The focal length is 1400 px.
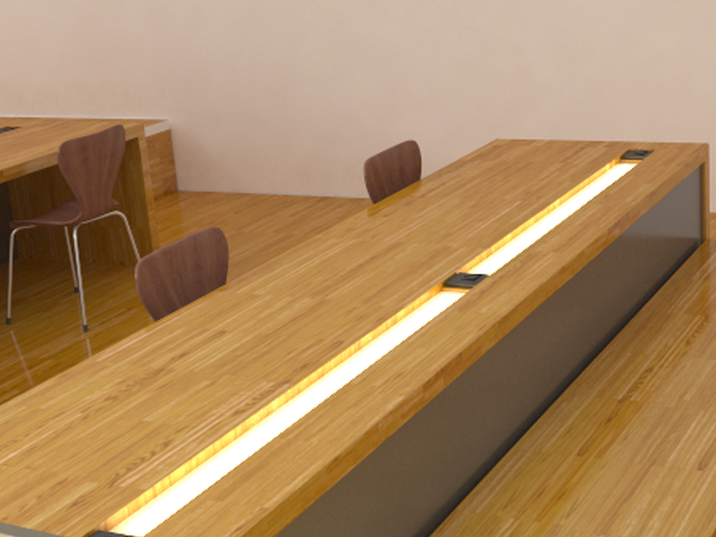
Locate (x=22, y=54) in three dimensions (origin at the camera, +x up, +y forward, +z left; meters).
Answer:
(1.14, 7.63, 1.78)

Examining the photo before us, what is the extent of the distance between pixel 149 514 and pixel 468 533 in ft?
2.40

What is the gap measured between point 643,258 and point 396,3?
9.34 feet

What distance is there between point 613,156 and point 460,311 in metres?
1.62

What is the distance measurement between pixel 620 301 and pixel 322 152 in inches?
129

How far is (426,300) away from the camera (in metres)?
3.26

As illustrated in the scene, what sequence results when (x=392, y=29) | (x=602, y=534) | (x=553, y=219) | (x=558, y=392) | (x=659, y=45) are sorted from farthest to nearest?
1. (x=392, y=29)
2. (x=659, y=45)
3. (x=553, y=219)
4. (x=558, y=392)
5. (x=602, y=534)

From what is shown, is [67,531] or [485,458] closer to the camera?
[67,531]

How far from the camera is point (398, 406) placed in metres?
2.60

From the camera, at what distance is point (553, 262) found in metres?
3.40

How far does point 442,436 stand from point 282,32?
434 centimetres

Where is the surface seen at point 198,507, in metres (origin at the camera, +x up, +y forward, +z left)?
(-0.38, 2.24, 0.25)

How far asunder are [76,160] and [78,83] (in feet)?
8.31

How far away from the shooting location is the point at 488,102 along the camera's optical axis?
6.46m

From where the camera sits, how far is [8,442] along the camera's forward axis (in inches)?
101

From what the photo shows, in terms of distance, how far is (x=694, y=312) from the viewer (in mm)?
3916

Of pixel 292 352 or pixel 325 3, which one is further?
pixel 325 3

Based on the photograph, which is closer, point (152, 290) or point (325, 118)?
point (152, 290)

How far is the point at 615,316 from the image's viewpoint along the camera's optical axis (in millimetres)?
3818

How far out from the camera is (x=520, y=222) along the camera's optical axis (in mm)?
3798

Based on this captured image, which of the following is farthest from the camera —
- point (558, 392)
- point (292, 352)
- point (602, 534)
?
point (558, 392)

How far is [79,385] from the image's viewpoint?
2.83 m

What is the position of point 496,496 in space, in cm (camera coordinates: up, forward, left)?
(-47, 289, -29)
